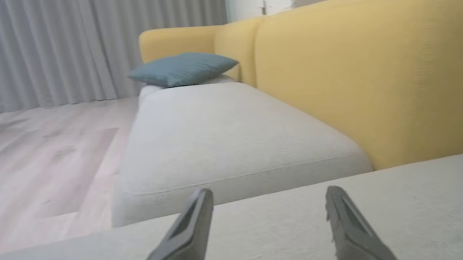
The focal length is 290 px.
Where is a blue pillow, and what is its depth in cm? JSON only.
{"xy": [182, 68], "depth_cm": 155.0}
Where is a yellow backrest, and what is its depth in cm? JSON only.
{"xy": [386, 65], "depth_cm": 61.3}
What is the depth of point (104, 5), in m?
2.982
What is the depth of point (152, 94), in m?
1.356
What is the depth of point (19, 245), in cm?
92.3
